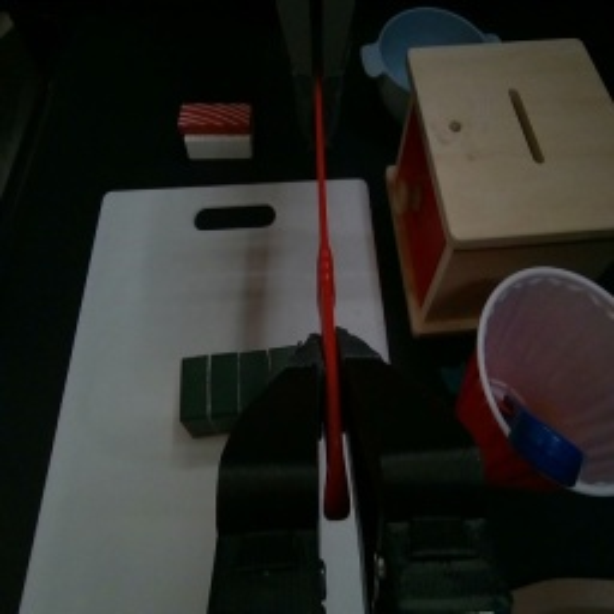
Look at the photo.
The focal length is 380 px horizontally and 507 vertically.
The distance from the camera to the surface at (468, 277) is 25 cm.
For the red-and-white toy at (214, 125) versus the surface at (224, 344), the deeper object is the red-and-white toy at (214, 125).
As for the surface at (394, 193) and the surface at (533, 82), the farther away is the surface at (394, 193).
